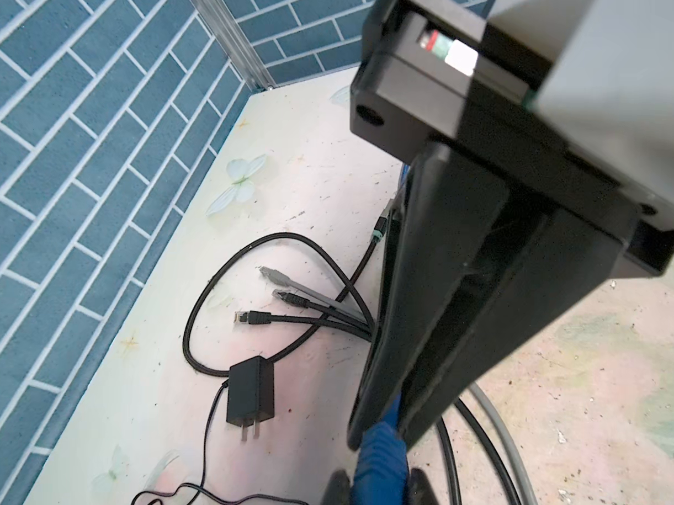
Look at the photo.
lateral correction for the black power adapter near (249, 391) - left
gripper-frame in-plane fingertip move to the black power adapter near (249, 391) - 10.8 centimetres left; 14.8 centimetres down
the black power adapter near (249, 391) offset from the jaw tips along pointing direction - 19.0 centimetres
